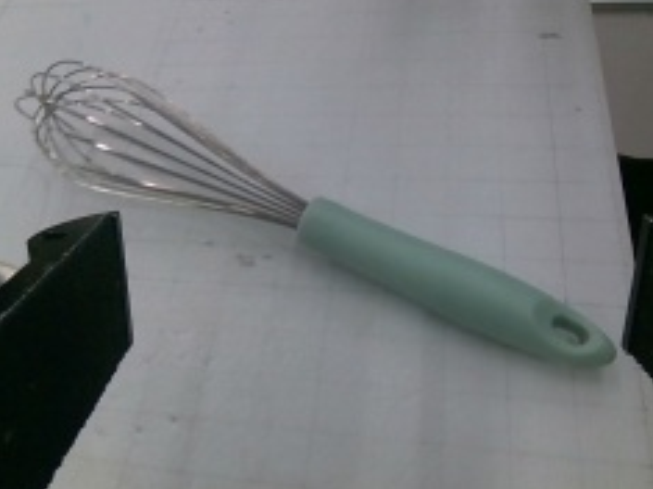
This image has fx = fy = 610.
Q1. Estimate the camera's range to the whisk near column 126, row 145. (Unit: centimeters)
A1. 32.3 cm

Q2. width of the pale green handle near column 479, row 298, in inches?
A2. 1.0 in

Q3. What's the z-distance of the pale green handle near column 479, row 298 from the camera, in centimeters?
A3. 22.5 cm

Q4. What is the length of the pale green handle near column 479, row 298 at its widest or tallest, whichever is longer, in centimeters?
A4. 12.6 cm

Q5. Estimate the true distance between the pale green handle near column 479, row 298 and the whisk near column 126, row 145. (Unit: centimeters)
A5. 20.1 cm

